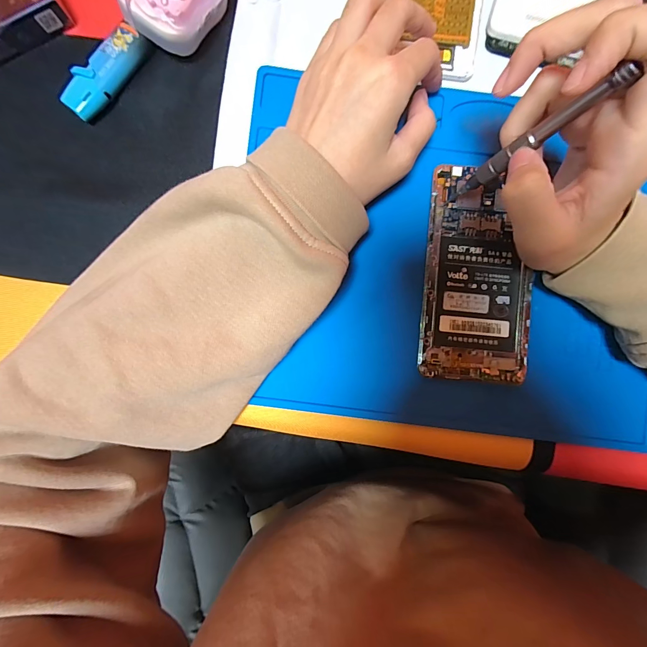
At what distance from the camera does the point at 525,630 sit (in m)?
0.224

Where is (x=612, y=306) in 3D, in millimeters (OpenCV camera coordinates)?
(166, -10, 193)

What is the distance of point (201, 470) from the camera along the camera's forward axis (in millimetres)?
484

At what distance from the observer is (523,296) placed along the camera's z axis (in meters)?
0.222

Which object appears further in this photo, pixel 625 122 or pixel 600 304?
pixel 600 304

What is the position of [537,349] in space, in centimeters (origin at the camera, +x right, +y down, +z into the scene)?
(14.3, 1.7, 22.6)

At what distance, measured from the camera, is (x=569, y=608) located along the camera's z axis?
0.237 meters

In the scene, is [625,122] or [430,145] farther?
[430,145]

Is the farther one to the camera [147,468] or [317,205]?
[147,468]

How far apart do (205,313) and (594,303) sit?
0.742ft

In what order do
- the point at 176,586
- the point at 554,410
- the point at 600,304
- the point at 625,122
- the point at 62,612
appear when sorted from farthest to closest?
the point at 176,586 → the point at 554,410 → the point at 600,304 → the point at 62,612 → the point at 625,122

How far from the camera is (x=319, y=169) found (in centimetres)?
17.4

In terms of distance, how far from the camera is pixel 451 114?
8.93 inches

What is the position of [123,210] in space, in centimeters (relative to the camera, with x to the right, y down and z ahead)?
(-13.7, -7.7, 23.0)

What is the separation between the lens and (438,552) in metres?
0.306

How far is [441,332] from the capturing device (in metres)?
0.223

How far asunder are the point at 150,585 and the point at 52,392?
18.8 cm

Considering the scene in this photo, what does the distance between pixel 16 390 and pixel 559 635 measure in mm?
353

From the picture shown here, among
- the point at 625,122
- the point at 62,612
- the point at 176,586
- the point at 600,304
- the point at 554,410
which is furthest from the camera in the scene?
the point at 176,586

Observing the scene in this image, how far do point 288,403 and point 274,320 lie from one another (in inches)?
2.77

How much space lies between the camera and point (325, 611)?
0.233 meters

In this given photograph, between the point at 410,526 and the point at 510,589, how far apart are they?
10.3 cm

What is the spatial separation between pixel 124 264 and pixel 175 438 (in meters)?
0.108
